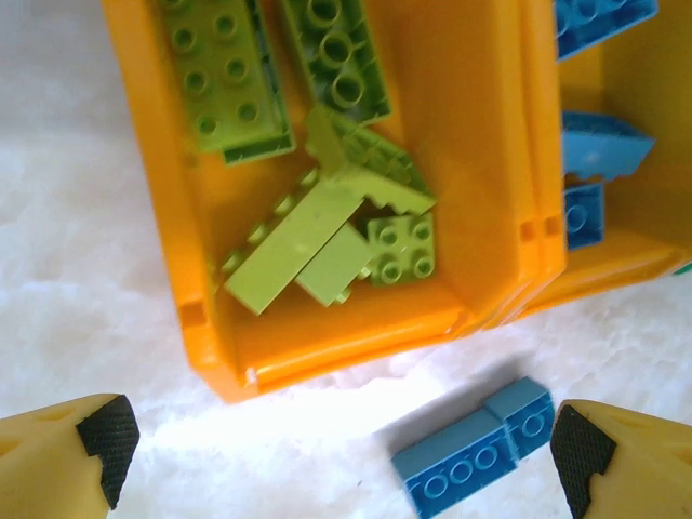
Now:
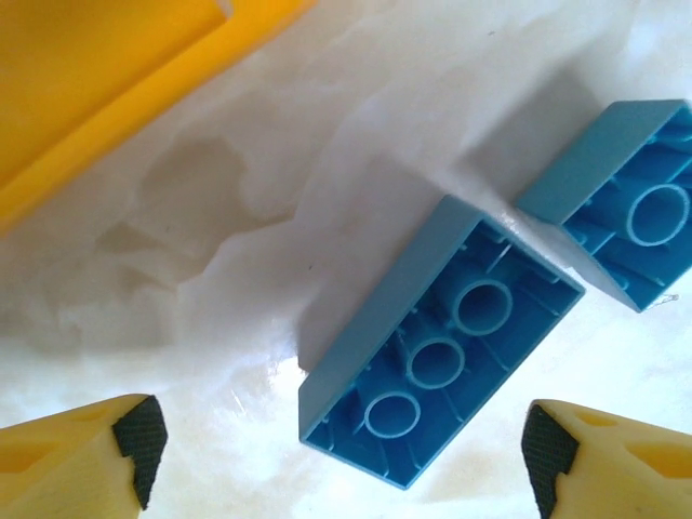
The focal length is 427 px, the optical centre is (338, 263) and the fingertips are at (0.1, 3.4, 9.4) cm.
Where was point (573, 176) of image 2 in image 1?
[509, 401]
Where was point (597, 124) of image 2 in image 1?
[520, 383]
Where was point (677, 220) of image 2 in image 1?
[538, 428]
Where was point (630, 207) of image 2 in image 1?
[525, 420]
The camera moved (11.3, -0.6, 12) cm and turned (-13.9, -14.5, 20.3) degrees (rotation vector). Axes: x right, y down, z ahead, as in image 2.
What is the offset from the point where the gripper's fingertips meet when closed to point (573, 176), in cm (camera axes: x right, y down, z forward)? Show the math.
Match in image 1: (509, 401)
Lens distortion: small
With the camera's turn undone = (509, 401) rotated by (13.9, 14.5, -20.3) degrees = (667, 212)
Parallax in x = 667 - 573 = 94 px
Pixels from centre = 667 - 338 = 329 px
Depth = (focal length × move right - pixels from centre × move ahead) / parallax = (427 × 11.3 - 329 × 12) / 94 = (4825.1 - 3948) / 94 = 877.1 / 94 = 9.3 cm
Right of the camera = (x - centre x) × depth / focal length = (573 - 338) × 9.3 / 427 = 5.1 cm
Down from the camera = (y - centre y) × depth / focal length = (176 - 263) × 9.3 / 427 = -1.9 cm
Offset = (right, down, depth) - fingertips = (5.1, -1.9, 9.3) - (0.1, 3.4, 9.4) = (5.0, -5.3, -0.1) cm
If I closed now, would that point be between the fingertips? no
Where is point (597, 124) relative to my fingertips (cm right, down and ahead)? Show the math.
Match in image 1: (520, 383)
Lens distortion: small
With the camera's turn undone = (520, 383) rotated by (13.9, 14.5, -20.3) degrees = (677, 188)
Parallax in x = 677 - 597 = 80 px
Pixels from centre = 677 - 338 = 339 px
Depth = (focal length × move right - pixels from centre × move ahead) / parallax = (427 × 11.3 - 339 × 12) / 80 = (4825.1 - 4068) / 80 = 757.1 / 80 = 9.5 cm
Right of the camera = (x - centre x) × depth / focal length = (597 - 338) × 9.5 / 427 = 5.8 cm
Down from the camera = (y - centre y) × depth / focal length = (124 - 263) × 9.5 / 427 = -3.1 cm
Offset = (right, down, depth) - fingertips = (5.8, -3.1, 9.5) - (0.1, 3.4, 9.4) = (5.7, -6.5, 0.1) cm
If I closed now, would that point be between the fingertips? no
